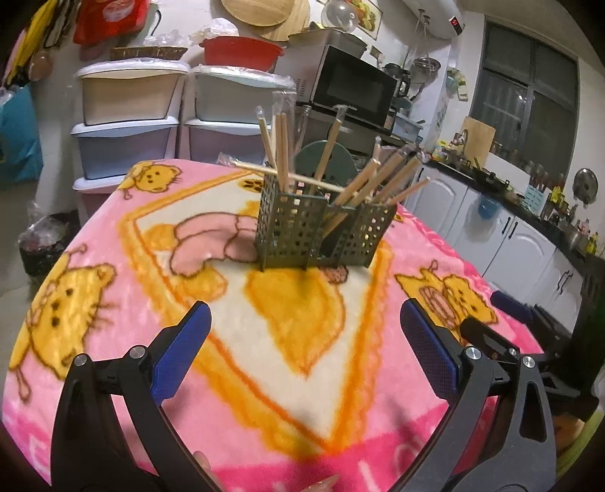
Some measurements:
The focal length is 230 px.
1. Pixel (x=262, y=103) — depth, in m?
The camera is 0.654 m from pixel (x=262, y=103).
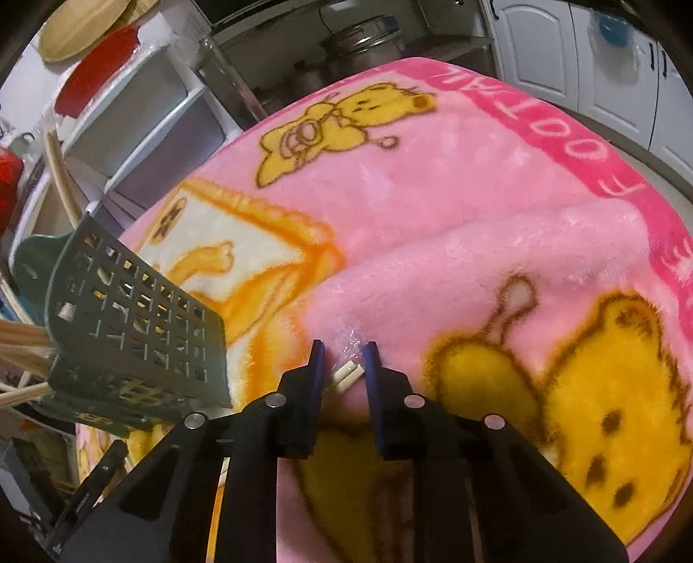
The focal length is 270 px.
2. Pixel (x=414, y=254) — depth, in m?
The camera is 0.127 m from pixel (x=414, y=254).
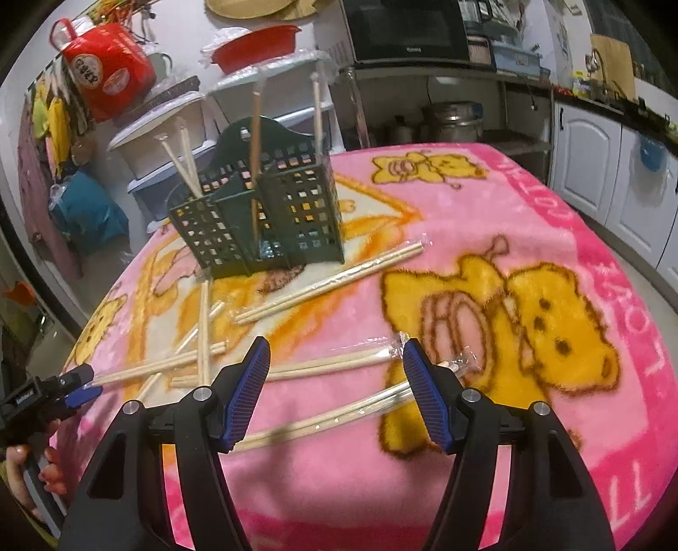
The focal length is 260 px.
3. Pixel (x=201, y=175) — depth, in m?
The camera is 0.273 m from pixel (x=201, y=175).
